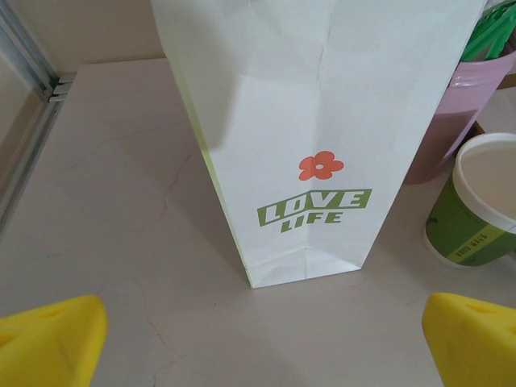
Relative to the gripper's current aim, how far over and up or down is the paper bag at (322,121)? Answer in a sentence.
Aligning the claw with the paper bag at (322,121) in the gripper's own frame takes 2.8 centimeters right and 3.8 centimeters up.
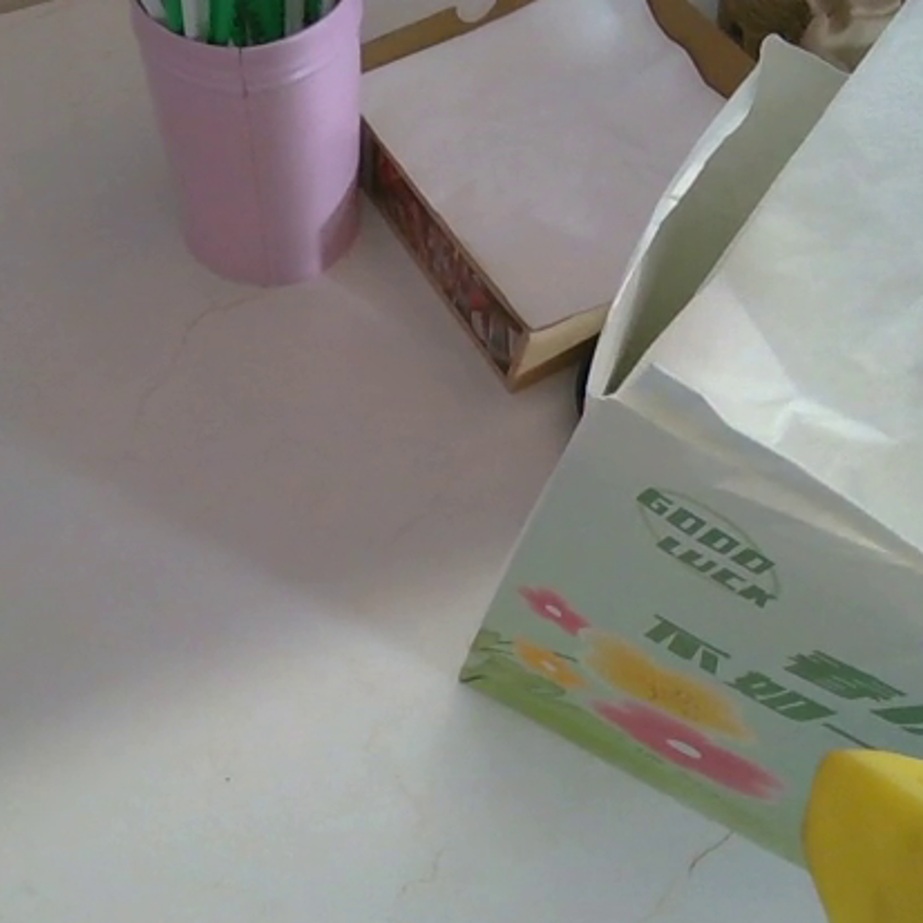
Relative to the gripper's current aim, how far over and up or down is the paper bag at (883,385)? Answer in a sentence.
Aligning the claw with the paper bag at (883,385) in the gripper's own frame takes 10.3 centimeters right and 1.3 centimeters up.
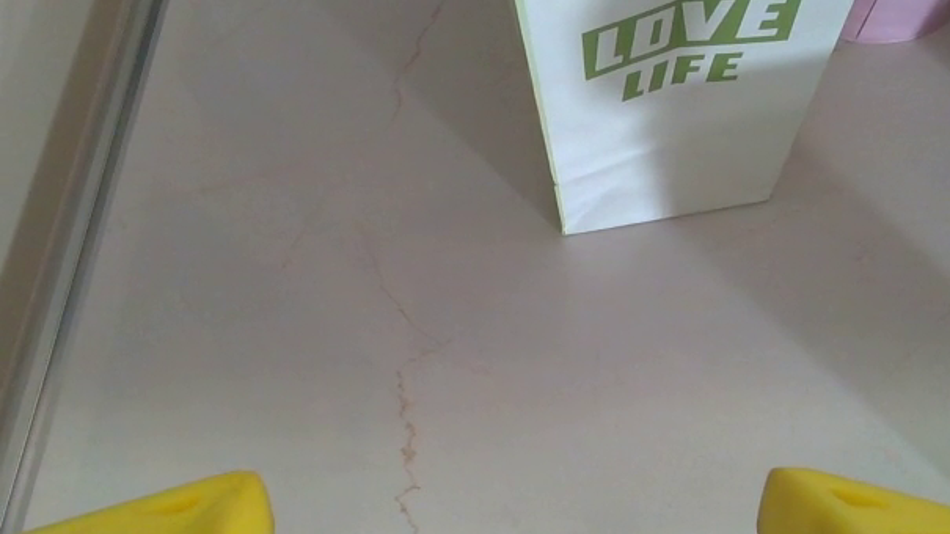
Relative to the gripper's current aim, how far over and up or down is the paper bag at (674,69)? Answer in a sentence.
Aligning the claw with the paper bag at (674,69) in the gripper's own frame takes 6.2 centimeters right and 4.0 centimeters up.
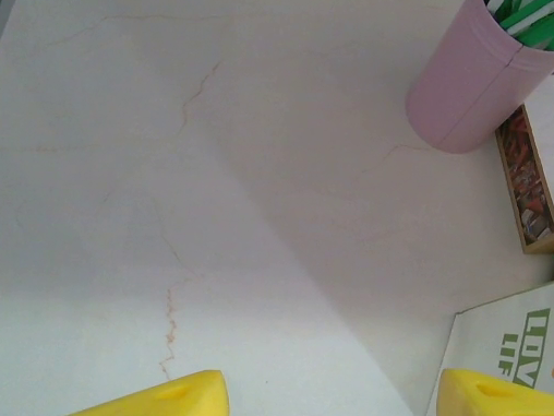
Relative to the gripper's current aim, how far over and up or down is the pink cup at (472,80)? Answer in a sentence.
Aligning the claw with the pink cup at (472,80) in the gripper's own frame takes 12.9 centimeters right and 2.9 centimeters up.
